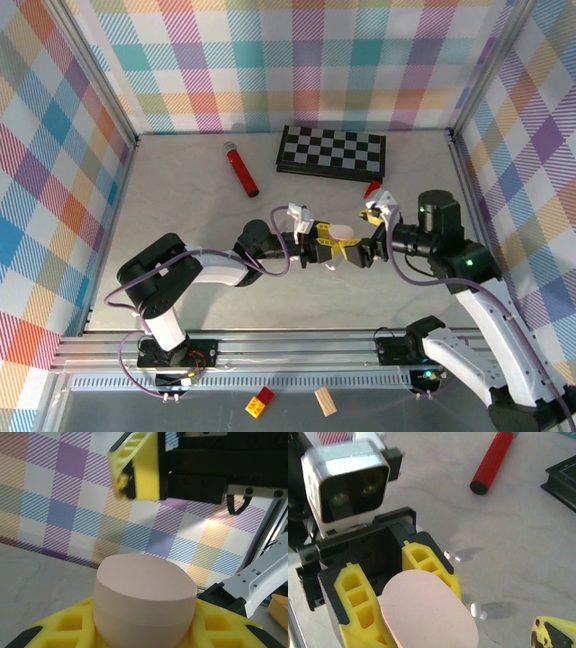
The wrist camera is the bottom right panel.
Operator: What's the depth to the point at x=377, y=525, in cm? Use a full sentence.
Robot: Looking through the camera, the point at x=377, y=525 is about 18.5 centimeters away.
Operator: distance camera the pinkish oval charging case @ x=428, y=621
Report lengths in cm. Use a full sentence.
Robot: The pinkish oval charging case @ x=428, y=621 sits 12.9 centimeters from the camera.
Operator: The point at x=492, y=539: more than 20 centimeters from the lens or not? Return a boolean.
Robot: true
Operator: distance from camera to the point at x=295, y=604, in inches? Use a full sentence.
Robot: The point at x=295, y=604 has a depth from the camera of 16.7 inches.
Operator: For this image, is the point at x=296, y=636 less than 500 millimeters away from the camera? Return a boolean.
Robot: true
